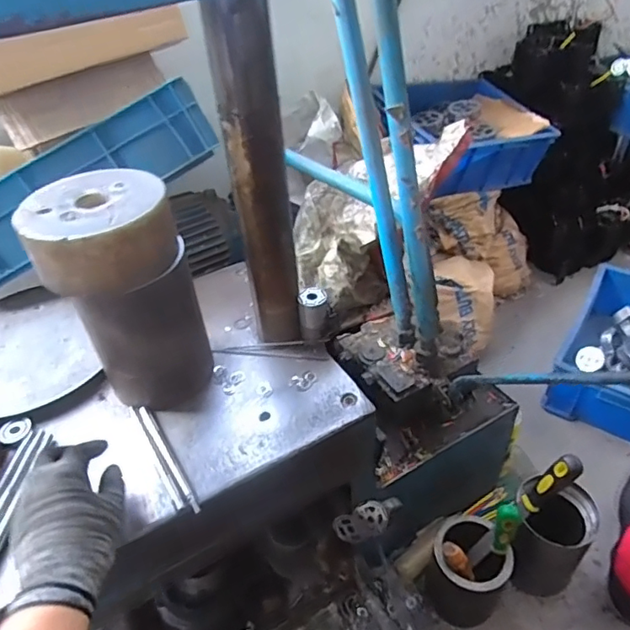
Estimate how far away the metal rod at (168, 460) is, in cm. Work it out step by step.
Endpoints: (140, 407), (197, 513)
True span: about 13.4 cm
Span in the image = sqrt((197 - 140)^2 + (513 - 407)^2) = 120 px
Focal length: about 530 px
Distance from the camera = focal length * true span / span in the image = 530 * 13.4 / 120 = 59.2 cm
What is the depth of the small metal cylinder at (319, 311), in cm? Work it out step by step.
Endpoints: (314, 286), (320, 342)
True span: about 7.5 cm
Span in the image = sqrt((320 - 314)^2 + (342 - 286)^2) = 56 px
Distance from the camera = focal length * true span / span in the image = 530 * 7.5 / 56 = 71.0 cm
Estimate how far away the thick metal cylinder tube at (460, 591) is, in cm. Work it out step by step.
Endpoints: (469, 515), (469, 627)
True span: about 17.5 cm
Span in the image = 627 - 515 = 112 px
Distance from the camera = focal length * true span / span in the image = 530 * 17.5 / 112 = 82.8 cm
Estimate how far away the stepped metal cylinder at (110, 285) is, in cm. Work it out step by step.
Endpoints: (72, 175), (188, 401)
True span: about 29.6 cm
Span in the image = sqrt((188 - 72)^2 + (401 - 175)^2) = 254 px
Distance from the camera = focal length * true span / span in the image = 530 * 29.6 / 254 = 61.8 cm
